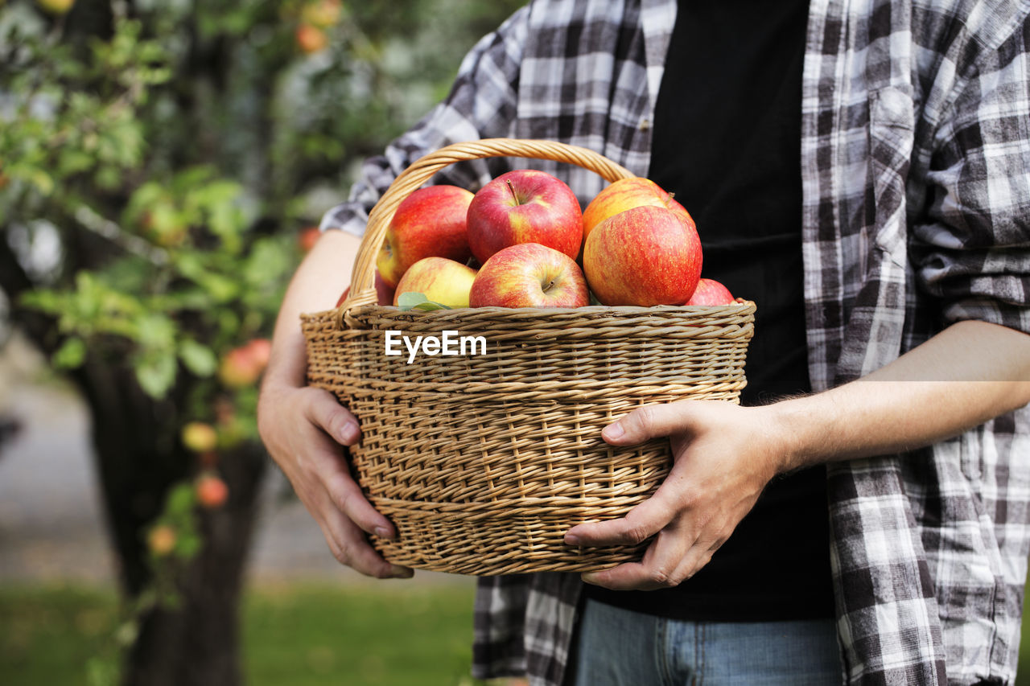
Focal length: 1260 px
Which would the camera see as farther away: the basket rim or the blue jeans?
the blue jeans

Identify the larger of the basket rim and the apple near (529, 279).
the basket rim

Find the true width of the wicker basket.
around 31.1cm

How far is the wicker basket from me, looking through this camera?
around 89.3cm

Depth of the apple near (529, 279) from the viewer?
around 91.2cm

